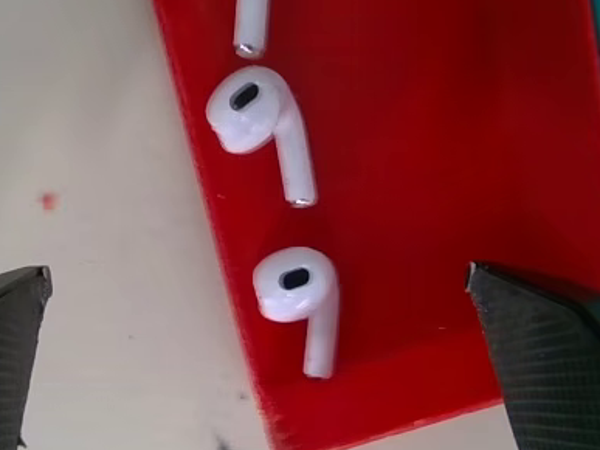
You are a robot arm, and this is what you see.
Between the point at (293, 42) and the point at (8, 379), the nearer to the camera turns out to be the point at (8, 379).
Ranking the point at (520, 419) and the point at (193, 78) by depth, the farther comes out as the point at (193, 78).
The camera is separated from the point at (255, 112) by 12 centimetres.
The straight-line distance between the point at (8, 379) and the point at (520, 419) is 7 centimetres.
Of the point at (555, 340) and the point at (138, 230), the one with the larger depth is the point at (138, 230).
